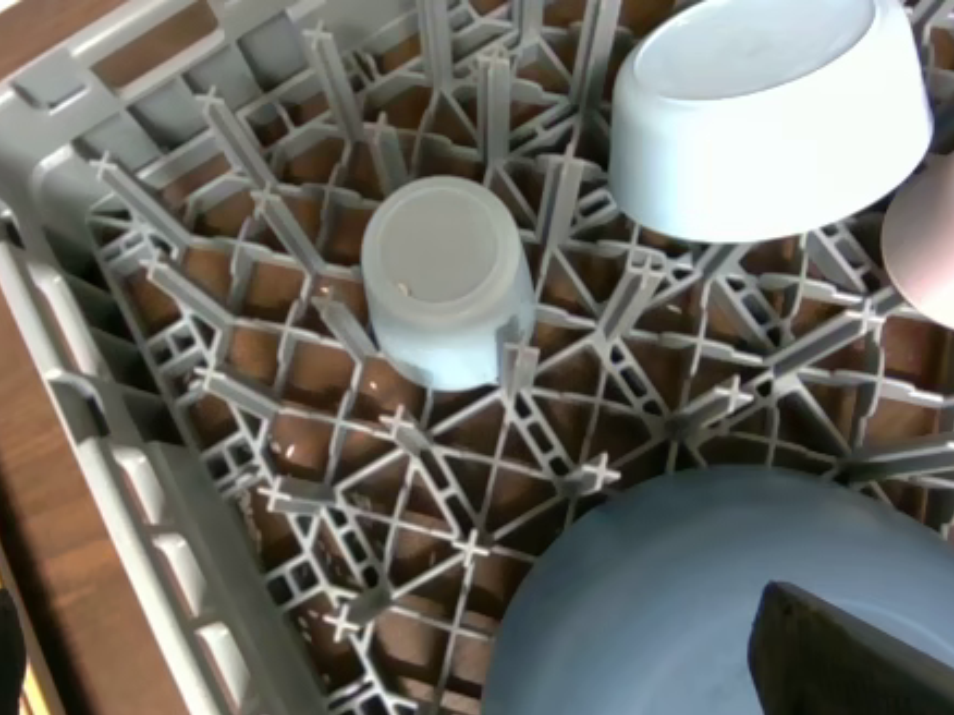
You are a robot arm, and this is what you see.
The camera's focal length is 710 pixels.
Query: Say how the jaws should travel, in their own frame, to arrive at the white bowl at (769,99). (in centimetres) Answer in a sentence.
Result: Move the gripper 12.3 cm to the right, 6.2 cm up and 17.9 cm forward.
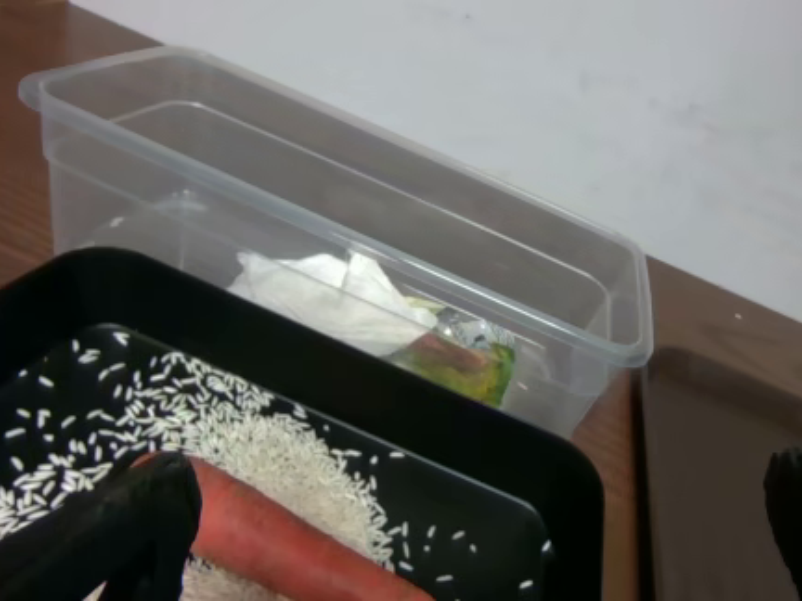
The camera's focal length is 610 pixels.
Query: Say how the jaws should travel, in their own frame, to arrive at the carrot at (255,538). (in centimetres) Answer in a sentence.
Result: Move the gripper 8.0 cm to the left, 10.8 cm down and 7.8 cm forward.
